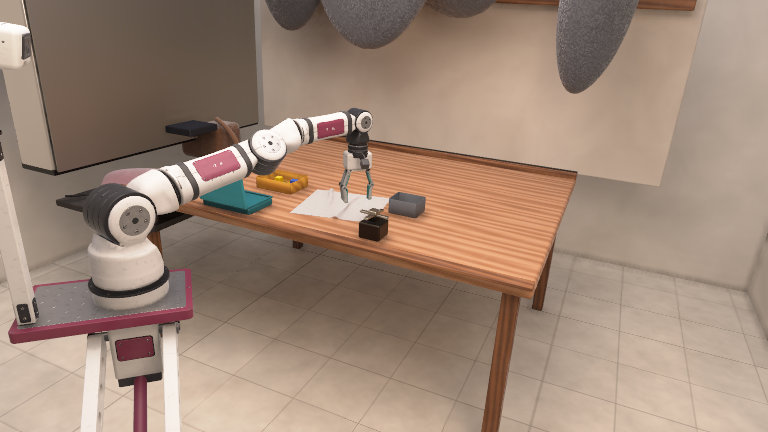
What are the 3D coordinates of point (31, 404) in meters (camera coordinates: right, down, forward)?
(-1.360, 0.727, 1.990)

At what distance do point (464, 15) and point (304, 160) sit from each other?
1049 millimetres

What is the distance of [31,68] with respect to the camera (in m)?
2.204

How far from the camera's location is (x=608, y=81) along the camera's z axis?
261.7 cm

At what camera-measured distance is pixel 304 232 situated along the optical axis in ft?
5.797

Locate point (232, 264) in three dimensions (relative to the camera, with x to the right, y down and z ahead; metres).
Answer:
(-0.926, 0.296, 3.151)

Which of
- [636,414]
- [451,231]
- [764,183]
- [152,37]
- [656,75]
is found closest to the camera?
[451,231]

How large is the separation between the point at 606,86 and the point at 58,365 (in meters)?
2.873

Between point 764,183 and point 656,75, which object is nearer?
point 656,75

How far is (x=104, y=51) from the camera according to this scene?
2.455m

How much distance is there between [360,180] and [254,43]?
161.8 centimetres

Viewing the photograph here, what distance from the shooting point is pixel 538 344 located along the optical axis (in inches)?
99.39

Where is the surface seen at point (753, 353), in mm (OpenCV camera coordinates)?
(1822, 678, 2542)

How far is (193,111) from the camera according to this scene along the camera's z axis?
3044mm

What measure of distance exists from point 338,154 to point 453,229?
1106mm

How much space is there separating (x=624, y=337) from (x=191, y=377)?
2.082 meters

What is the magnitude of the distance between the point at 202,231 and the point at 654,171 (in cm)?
283.6

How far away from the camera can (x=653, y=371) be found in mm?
2370

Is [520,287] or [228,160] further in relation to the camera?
[520,287]

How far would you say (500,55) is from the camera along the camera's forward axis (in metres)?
2.796

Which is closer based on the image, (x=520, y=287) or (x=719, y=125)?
(x=520, y=287)

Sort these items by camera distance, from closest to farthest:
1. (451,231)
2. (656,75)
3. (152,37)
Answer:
(451,231)
(656,75)
(152,37)

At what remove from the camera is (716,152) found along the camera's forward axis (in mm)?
2974
